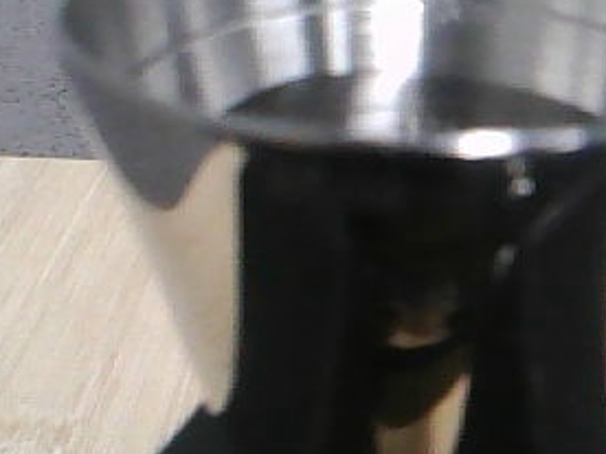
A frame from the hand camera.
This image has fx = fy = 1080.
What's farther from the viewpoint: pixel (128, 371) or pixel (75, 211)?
Pixel (75, 211).
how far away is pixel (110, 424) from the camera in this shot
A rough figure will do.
24 centimetres.
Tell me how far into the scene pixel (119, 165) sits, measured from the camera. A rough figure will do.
6 centimetres.
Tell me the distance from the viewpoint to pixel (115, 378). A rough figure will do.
25 centimetres.
